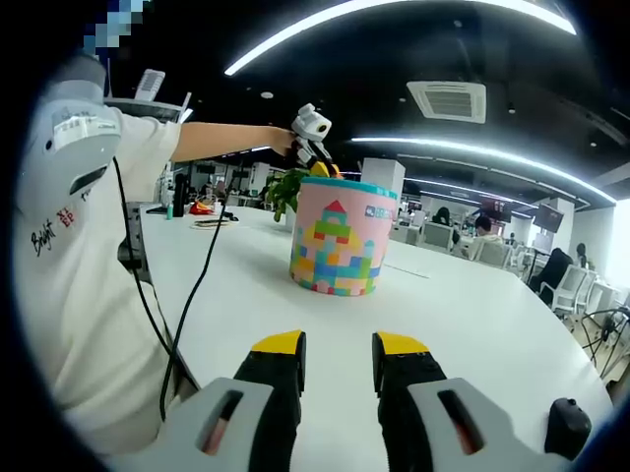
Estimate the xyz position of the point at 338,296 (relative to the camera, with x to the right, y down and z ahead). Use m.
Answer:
(0.014, 0.104, 0.366)

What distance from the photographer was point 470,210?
4834 millimetres

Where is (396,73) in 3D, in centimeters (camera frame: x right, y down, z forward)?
(79.9, -202.6, 180.9)

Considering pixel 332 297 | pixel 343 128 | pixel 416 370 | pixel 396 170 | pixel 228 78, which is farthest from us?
pixel 396 170

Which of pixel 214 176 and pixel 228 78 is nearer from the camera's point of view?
pixel 228 78

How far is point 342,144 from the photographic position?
4.846 metres

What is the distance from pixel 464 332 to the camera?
10.30 inches

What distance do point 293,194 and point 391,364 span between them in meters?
0.804

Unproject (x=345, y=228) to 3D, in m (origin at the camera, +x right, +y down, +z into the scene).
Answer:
(0.024, -0.018, 0.346)

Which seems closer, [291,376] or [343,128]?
[291,376]

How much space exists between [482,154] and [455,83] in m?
2.876

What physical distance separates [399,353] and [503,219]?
3.496 m

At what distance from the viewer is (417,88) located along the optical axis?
180.9cm

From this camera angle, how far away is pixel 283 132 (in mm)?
456

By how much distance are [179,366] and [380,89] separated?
10.517 feet

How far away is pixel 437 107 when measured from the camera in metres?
2.058

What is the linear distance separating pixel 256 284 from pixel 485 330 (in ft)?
1.402

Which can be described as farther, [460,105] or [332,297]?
[460,105]

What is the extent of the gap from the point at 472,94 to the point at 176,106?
10.975ft

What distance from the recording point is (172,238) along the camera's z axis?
50.8cm

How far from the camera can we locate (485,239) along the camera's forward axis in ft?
6.092

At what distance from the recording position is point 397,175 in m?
4.937

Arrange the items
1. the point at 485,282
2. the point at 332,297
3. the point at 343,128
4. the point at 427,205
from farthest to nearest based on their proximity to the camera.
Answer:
the point at 427,205 > the point at 343,128 > the point at 485,282 > the point at 332,297
